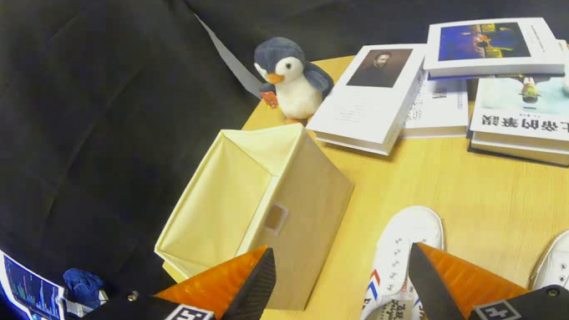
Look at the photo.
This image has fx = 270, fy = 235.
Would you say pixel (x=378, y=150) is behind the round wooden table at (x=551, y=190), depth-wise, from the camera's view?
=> Yes
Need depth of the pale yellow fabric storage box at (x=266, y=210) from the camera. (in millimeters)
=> 305
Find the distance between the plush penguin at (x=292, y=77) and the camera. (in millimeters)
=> 525
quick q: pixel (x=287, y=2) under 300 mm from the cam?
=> No
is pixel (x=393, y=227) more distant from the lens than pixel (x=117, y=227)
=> No
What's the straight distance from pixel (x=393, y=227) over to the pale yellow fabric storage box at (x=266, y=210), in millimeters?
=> 159
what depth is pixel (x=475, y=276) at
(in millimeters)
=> 85
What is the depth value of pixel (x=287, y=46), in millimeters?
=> 490
